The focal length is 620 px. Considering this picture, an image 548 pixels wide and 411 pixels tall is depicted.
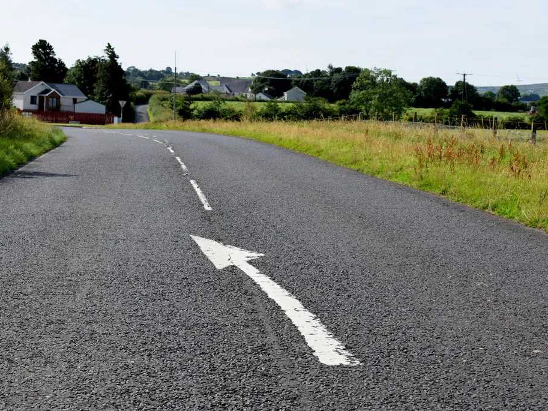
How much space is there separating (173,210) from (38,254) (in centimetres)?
327

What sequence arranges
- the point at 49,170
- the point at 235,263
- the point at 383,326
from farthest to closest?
the point at 49,170 > the point at 235,263 > the point at 383,326

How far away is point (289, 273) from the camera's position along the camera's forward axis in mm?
6239

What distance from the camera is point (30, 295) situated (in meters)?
5.29

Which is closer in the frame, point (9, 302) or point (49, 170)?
point (9, 302)

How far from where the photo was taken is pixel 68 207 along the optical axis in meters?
9.86

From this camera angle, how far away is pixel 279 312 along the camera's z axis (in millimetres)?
5014

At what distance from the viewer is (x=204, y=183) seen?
1300cm

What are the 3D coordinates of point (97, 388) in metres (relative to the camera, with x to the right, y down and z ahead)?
(-1.04, 1.08, 3.61)

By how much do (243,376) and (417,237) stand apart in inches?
199

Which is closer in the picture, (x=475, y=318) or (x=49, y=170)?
(x=475, y=318)

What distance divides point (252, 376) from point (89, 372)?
1.01 metres

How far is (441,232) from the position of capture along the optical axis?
878 centimetres

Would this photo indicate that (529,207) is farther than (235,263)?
Yes

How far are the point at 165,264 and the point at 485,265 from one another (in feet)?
11.6

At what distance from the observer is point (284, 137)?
88.5 ft

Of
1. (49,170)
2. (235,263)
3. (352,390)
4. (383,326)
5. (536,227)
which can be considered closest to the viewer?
(352,390)

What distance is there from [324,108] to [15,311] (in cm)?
5818

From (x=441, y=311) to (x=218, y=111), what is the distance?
205 ft

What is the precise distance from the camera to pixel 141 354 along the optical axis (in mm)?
4100

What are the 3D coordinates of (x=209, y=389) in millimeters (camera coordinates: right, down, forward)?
(-382, 1085, 3624)

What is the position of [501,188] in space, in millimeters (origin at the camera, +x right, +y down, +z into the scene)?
(4361, -322, 11914)

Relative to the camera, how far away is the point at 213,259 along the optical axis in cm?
667
